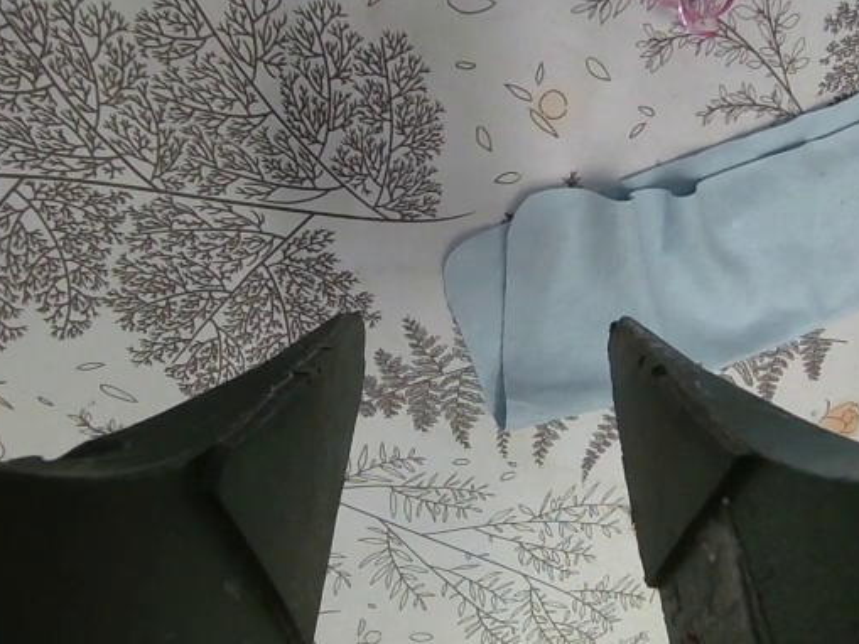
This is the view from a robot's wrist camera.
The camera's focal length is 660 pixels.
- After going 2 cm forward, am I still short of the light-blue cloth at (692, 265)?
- Yes.
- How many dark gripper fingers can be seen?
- Two.
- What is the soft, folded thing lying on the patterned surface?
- It is a piece of light-blue cloth.
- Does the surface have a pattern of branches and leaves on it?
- Yes, it does.
